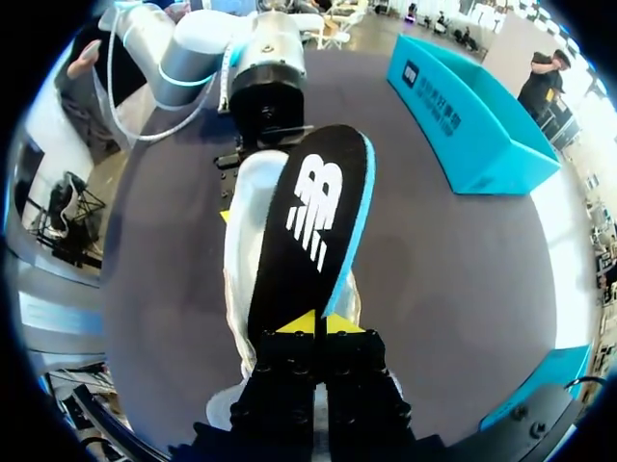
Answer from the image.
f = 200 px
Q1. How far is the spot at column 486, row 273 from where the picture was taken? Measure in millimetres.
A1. 234 millimetres

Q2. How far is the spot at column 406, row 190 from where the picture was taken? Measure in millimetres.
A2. 270 millimetres

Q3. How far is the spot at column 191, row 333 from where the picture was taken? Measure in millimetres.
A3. 191 millimetres

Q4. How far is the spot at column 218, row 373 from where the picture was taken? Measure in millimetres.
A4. 178 millimetres

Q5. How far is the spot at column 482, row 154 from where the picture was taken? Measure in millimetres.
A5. 194 millimetres

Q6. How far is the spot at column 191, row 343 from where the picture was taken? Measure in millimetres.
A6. 187 millimetres

